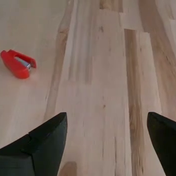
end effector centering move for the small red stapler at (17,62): left by 0.100 m, up by 0.020 m
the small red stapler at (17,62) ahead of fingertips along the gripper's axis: 0.090 m
